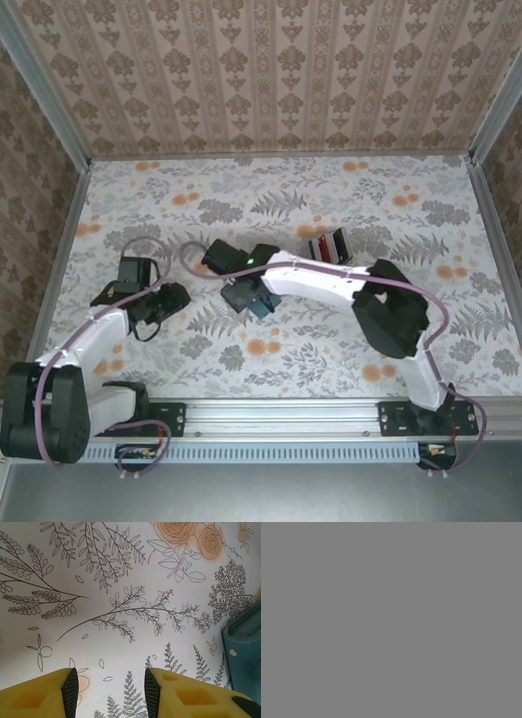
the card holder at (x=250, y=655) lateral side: right
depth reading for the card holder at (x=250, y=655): 165 mm
